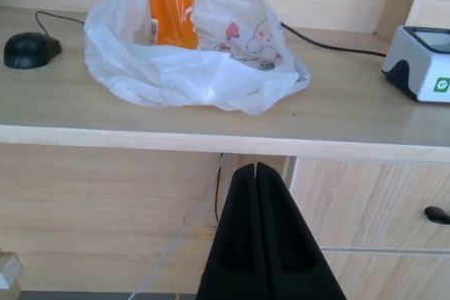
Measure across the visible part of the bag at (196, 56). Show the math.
True size ≈ 24.6 cm
Opposite edges: (84, 56), (294, 56)
Apparent size = 294 − 84 = 210 px
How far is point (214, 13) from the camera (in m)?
0.52
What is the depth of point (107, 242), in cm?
104.2
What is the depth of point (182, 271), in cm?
113.4
